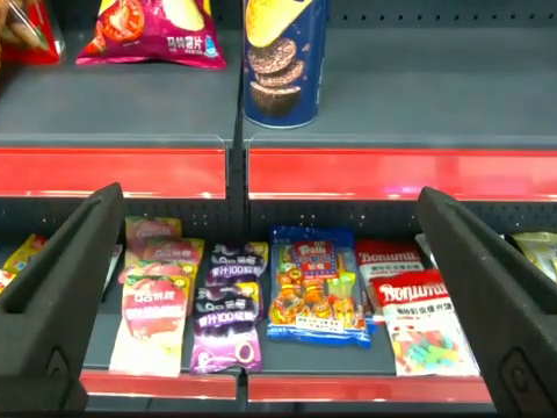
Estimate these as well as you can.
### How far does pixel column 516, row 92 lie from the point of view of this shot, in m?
It's roughly 0.400 metres from the lens.

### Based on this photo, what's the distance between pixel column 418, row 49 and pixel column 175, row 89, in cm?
Approximately 30.2 centimetres.

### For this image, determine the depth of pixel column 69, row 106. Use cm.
Maybe 34.7 centimetres.

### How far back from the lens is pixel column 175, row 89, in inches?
Somewhere near 14.8 inches.

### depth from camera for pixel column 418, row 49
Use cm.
It's about 48.2 centimetres away.

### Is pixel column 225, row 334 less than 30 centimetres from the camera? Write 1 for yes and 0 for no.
0

